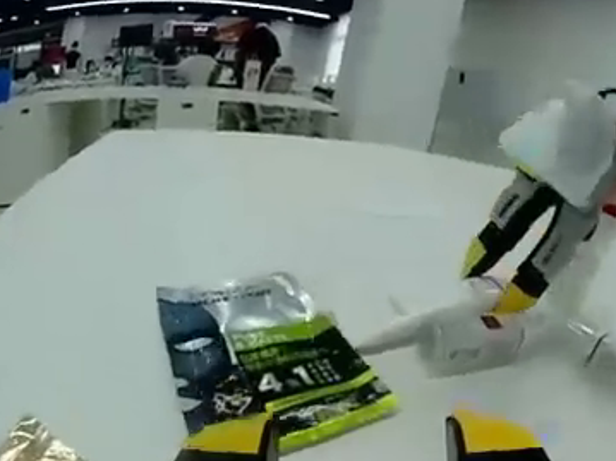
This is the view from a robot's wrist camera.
viewer distance to the white table @ (102, 245)	323 mm
the point at (241, 381) observed depth	197 mm
range to the point at (114, 16)	4617 mm
the point at (105, 148) depth from viewpoint	680 mm
the point at (507, 328) depth value	246 mm
the point at (271, 244) z distance from camera	374 mm
the point at (177, 242) distance from lens	351 mm
sensor-to-point at (278, 335) distance	242 mm
